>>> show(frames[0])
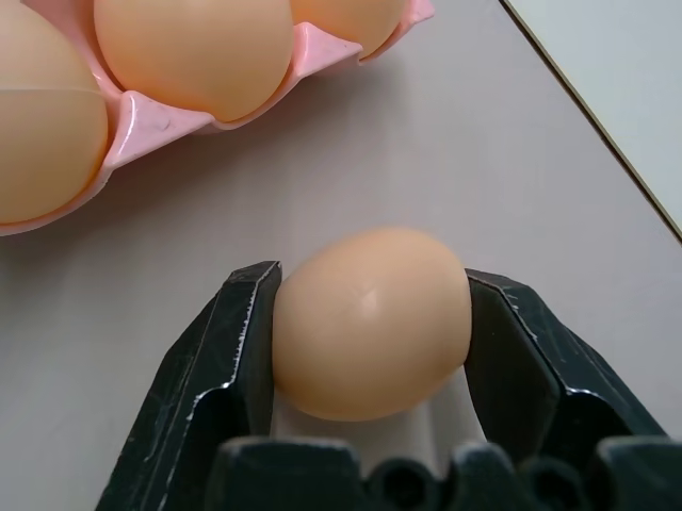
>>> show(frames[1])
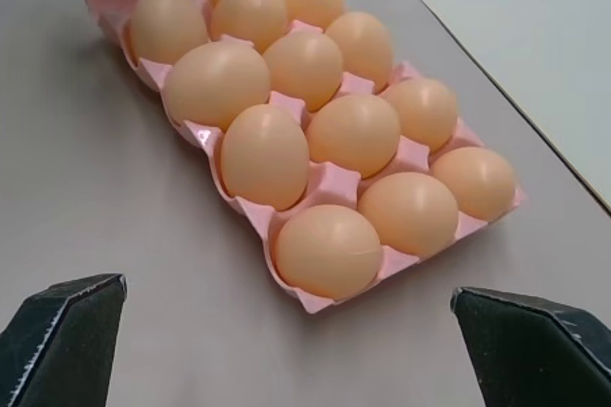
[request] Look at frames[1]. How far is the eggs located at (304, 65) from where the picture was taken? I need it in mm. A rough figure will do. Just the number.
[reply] 251
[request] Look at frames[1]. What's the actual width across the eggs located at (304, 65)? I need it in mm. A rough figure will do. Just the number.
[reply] 39
